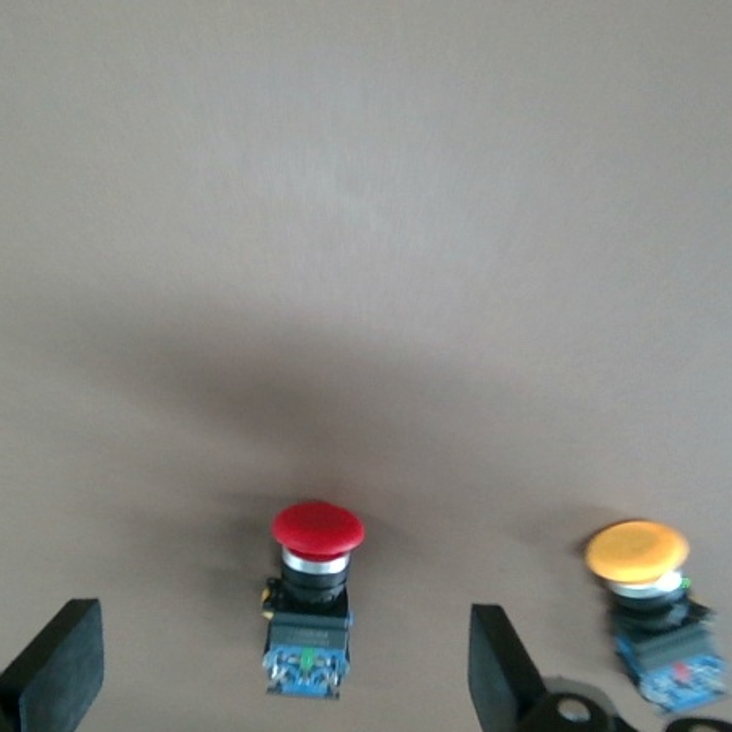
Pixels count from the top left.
TCP to the orange-capped button at x=637, y=554 along tool axis - 9.8 centimeters
TCP to the red-capped button at x=316, y=527 along tool axis - 10.0 centimeters
L/R offset to the red-capped button at x=316, y=527 - 0.5 centimeters right
hand lateral shift for the orange-capped button at x=637, y=554 - 14.1 centimeters right
